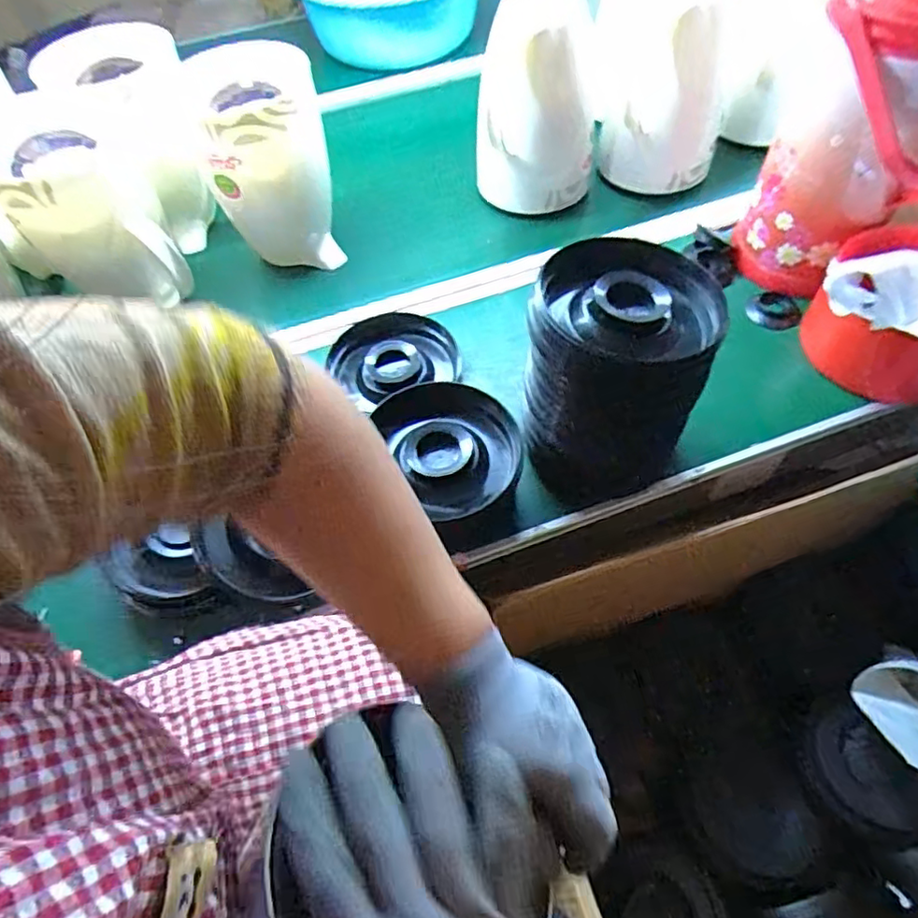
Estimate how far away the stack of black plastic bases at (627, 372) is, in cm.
57.1
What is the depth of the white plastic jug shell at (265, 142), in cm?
77.1
